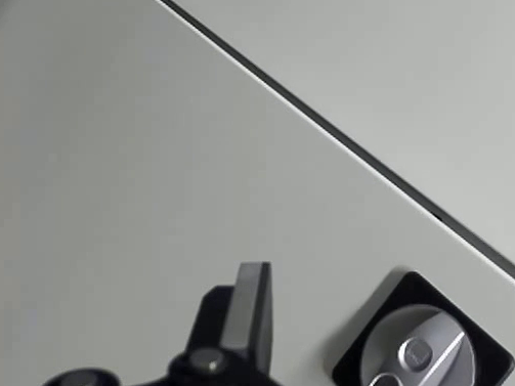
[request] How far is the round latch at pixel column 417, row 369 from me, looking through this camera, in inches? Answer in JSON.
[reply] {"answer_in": 15.2}
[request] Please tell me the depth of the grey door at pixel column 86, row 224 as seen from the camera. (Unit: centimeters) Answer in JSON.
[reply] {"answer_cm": 64.0}
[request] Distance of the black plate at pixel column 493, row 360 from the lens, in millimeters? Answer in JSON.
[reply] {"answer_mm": 372}
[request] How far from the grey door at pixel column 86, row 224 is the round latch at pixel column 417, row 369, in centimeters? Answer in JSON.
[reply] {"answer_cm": 35.7}
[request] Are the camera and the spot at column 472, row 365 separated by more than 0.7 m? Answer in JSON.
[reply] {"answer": false}
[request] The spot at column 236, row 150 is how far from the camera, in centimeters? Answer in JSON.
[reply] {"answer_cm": 55.2}
